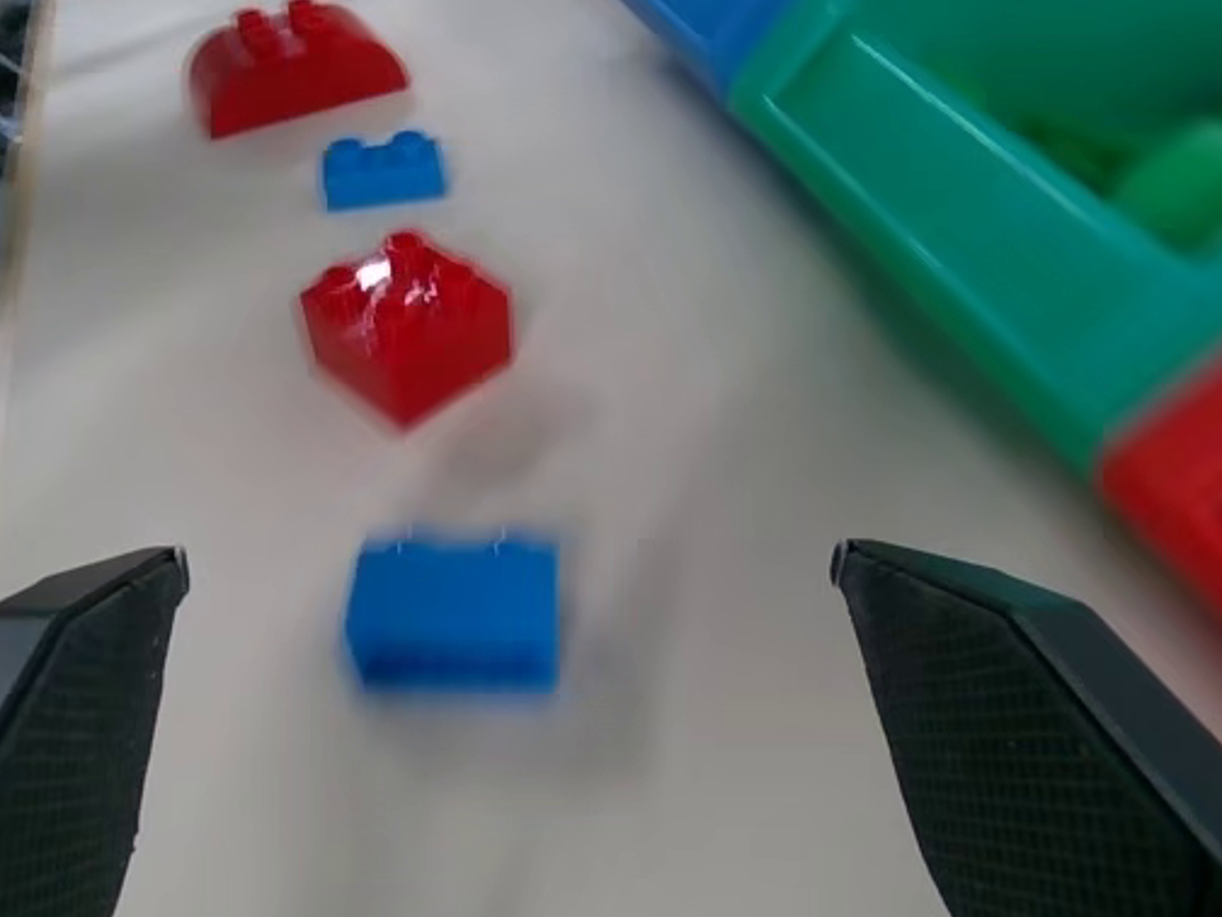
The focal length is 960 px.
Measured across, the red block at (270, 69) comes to 1.2 in.
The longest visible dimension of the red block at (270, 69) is 2.2 in.
